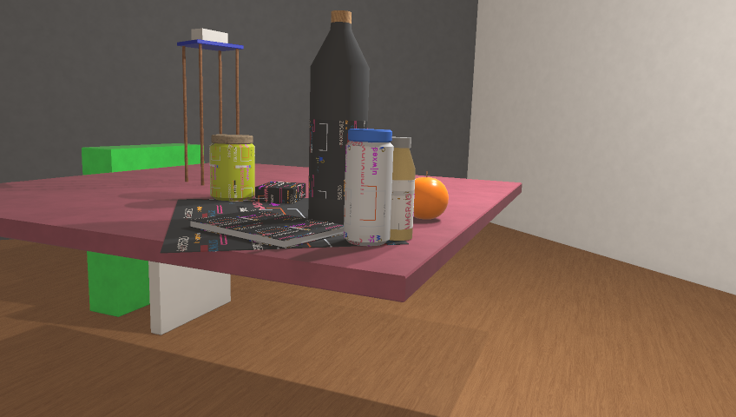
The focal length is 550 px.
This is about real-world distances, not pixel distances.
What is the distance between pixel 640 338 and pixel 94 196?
2016 mm

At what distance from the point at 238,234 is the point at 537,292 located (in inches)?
88.71

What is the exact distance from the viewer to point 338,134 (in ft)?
2.576

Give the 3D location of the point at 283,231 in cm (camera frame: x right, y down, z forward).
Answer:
(-11.0, 3.0, 71.0)

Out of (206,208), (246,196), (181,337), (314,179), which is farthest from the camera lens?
(181,337)

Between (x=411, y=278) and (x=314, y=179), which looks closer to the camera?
(x=411, y=278)

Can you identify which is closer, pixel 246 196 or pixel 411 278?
pixel 411 278

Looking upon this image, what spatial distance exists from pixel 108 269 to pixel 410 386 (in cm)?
129.5

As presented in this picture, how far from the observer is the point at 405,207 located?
28.39 inches

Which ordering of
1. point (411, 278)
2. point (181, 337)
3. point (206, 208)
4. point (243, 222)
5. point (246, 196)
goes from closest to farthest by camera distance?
point (411, 278) < point (243, 222) < point (206, 208) < point (246, 196) < point (181, 337)

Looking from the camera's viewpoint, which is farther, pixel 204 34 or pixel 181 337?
pixel 181 337

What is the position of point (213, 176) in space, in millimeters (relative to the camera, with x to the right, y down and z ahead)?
(-287, -59, 1009)

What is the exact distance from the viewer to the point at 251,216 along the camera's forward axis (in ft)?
2.641

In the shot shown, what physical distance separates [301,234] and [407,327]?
1.566 metres

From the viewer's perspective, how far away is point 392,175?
2.342 ft

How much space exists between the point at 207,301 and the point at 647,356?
5.609 ft

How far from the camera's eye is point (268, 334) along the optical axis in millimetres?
2061

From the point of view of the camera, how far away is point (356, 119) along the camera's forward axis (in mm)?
791

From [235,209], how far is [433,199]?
33.2cm

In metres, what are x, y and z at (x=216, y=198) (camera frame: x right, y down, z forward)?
(-0.282, -0.019, 1.014)

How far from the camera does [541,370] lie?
1839mm

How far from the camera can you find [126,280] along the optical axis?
2.204 meters

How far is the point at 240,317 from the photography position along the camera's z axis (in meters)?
2.228
